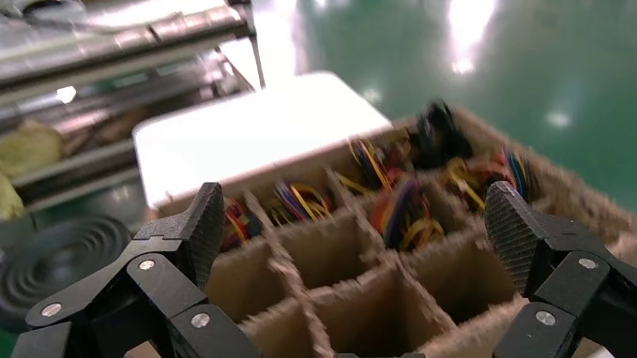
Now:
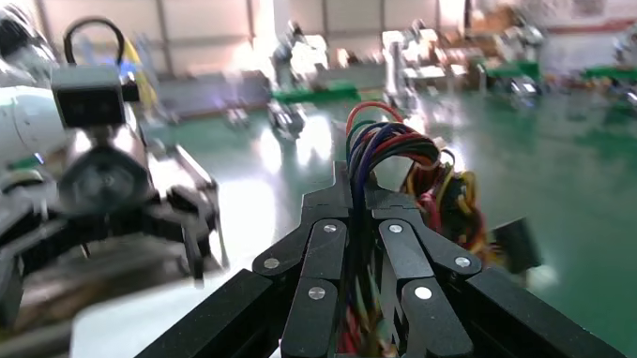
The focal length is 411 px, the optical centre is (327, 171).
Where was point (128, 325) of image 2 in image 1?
[187, 134]
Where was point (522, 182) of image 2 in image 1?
[560, 14]
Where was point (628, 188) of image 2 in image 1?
out of view
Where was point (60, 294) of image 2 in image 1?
[106, 119]
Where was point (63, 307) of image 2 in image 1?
[112, 131]
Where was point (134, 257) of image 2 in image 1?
[169, 86]
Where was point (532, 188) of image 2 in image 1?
[571, 21]
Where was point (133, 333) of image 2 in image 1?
[194, 140]
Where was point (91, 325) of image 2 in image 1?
[150, 131]
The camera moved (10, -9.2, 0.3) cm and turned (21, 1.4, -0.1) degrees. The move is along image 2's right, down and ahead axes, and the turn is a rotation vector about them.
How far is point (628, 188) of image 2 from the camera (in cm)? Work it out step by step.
Match in image 1: out of view, so can't triangulate
Depth by eye ≈ 325.3 cm
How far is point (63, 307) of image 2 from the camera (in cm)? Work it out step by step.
Match in image 1: (112, 131)
Lens distortion: small
With the camera's turn undone = (112, 131) rotated by (-21, -1.4, 0.1) degrees = (92, 285)
Disparity in x = 92 - 63 = 29 px
Pixels from centre = 92 - 327 = -235 px
Depth = (focal length * move right - pixels from centre * move ahead) / disparity = (411 * 10 - (-235) * 0.3) / 29 = (4110 - (-70.5)) / 29 = 4180.5 / 29 = 144.2 cm
